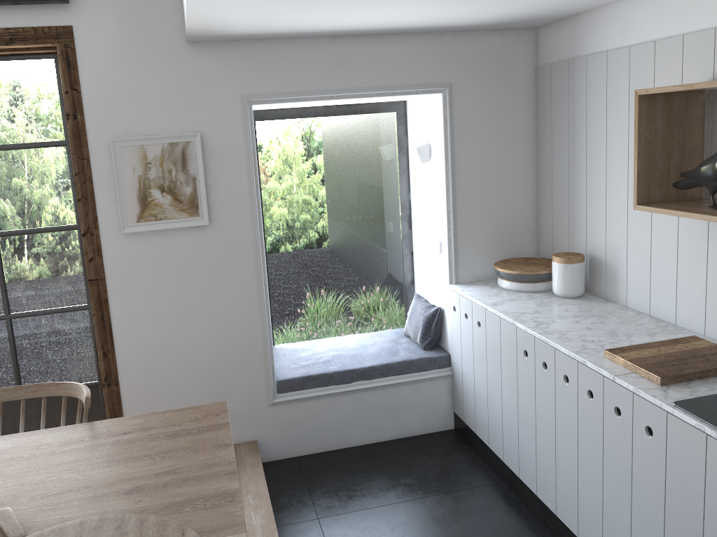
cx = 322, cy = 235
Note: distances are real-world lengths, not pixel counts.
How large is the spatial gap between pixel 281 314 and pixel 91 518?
2489mm

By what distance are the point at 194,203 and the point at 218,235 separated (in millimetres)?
210

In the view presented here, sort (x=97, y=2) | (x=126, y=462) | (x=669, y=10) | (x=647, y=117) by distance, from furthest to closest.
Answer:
(x=97, y=2), (x=669, y=10), (x=647, y=117), (x=126, y=462)

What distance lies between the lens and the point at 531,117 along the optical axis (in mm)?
3509

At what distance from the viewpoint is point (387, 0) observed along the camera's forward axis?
2398mm

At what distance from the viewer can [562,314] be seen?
2871mm

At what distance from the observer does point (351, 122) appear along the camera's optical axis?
3.90 m

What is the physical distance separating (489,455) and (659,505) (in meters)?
1.30

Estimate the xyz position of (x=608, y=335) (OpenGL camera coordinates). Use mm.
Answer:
(1185, -417, -2560)

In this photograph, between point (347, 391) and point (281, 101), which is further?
point (347, 391)

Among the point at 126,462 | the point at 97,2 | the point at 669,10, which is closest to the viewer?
the point at 126,462

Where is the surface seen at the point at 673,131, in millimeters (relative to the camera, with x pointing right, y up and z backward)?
(1333, 397, -2351)

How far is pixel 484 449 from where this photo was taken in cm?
331

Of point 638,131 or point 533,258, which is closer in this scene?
point 638,131

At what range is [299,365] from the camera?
3.62m

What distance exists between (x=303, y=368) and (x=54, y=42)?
214 centimetres

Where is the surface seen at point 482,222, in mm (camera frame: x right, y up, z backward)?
(911, 77, -3540)

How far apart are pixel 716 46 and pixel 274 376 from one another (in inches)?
99.8

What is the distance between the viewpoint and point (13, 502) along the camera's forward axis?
1654mm

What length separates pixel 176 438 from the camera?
6.39ft

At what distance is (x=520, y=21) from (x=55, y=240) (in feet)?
8.67

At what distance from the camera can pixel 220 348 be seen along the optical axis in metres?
3.33

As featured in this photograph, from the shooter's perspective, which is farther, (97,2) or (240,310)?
(240,310)
